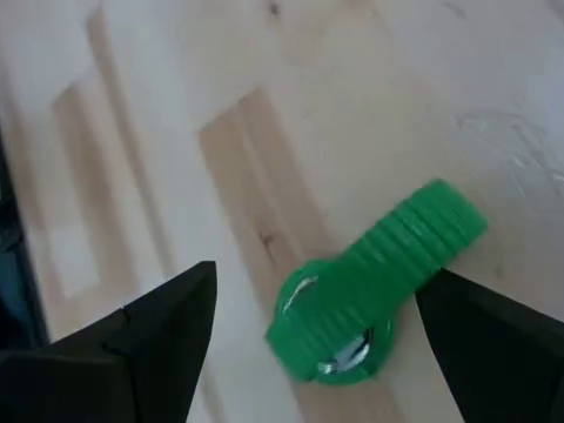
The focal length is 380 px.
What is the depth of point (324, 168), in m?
0.14
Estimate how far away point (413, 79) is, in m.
0.13
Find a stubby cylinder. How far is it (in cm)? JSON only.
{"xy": [375, 293], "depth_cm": 9.4}
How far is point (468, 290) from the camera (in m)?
0.09
